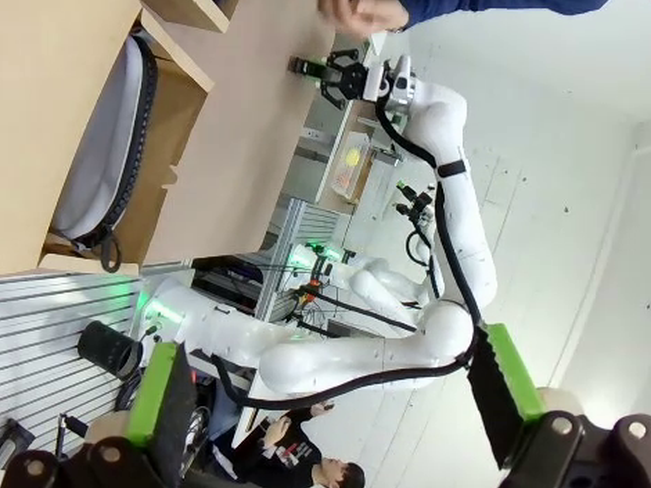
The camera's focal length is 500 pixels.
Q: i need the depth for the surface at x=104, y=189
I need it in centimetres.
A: 44.0 cm.
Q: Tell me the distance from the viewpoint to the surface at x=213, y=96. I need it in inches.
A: Depth: 29.0 in.
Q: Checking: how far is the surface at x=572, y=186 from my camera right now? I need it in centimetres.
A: That's 354.2 cm.
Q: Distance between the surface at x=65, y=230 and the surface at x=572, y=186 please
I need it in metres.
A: Straight line: 3.802 m.
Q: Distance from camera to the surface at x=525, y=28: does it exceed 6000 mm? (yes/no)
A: no
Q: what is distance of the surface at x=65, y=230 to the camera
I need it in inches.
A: Around 17.2 in.
